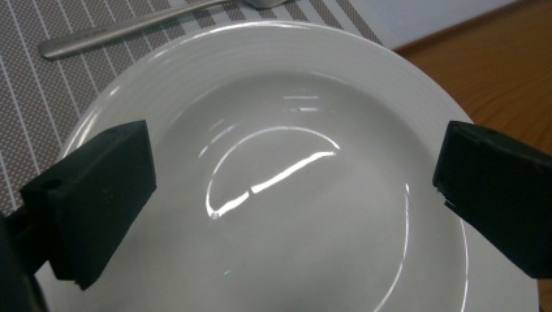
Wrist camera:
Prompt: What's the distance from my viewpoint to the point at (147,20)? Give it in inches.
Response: Approximately 7.2in.

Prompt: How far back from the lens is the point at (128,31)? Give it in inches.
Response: Its depth is about 6.9in.

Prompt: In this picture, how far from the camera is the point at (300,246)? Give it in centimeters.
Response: Around 14.1cm.

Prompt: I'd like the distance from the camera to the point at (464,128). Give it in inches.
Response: Close to 3.0in.

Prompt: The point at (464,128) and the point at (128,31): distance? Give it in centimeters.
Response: Best guess: 18.9cm.

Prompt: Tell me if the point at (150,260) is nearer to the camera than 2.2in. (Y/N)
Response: N

